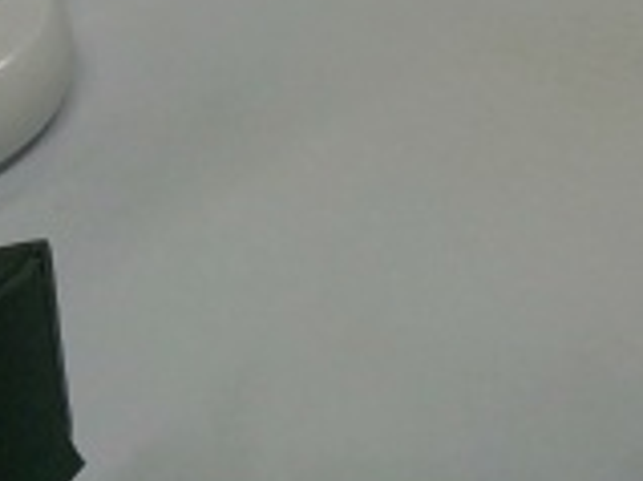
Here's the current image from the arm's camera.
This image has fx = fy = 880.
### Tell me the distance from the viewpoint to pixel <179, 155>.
25.6 cm

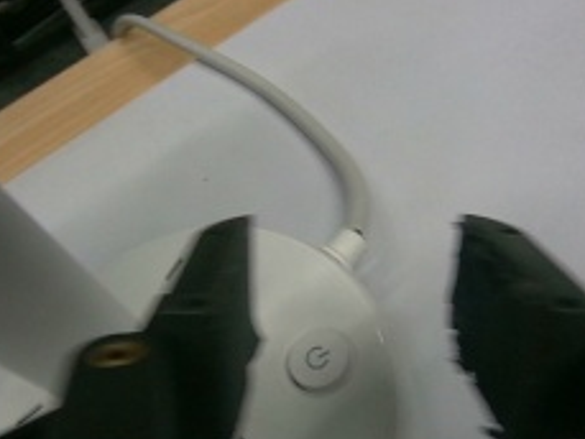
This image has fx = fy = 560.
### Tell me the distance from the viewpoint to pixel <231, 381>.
8.0 cm

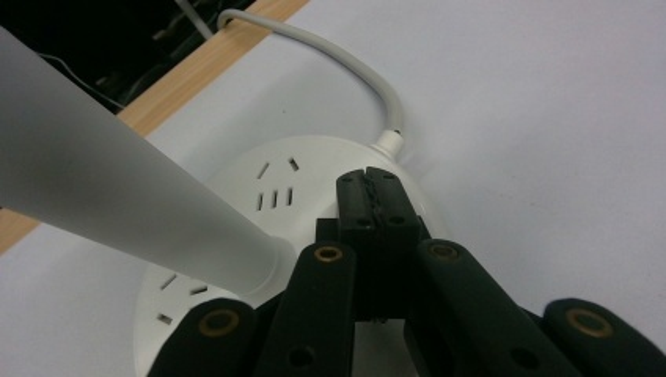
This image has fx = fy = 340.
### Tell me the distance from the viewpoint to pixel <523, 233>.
12.0 cm

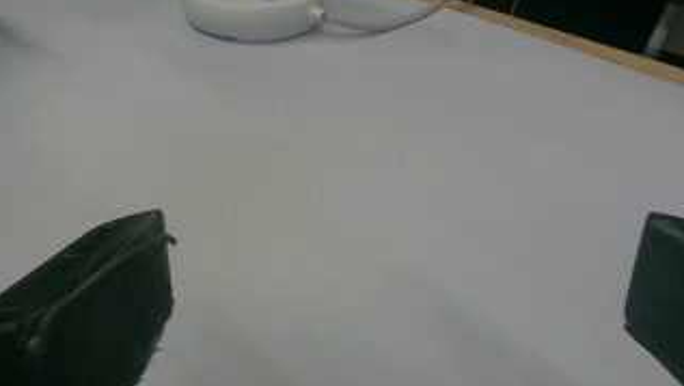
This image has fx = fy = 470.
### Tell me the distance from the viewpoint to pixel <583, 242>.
21.8 cm

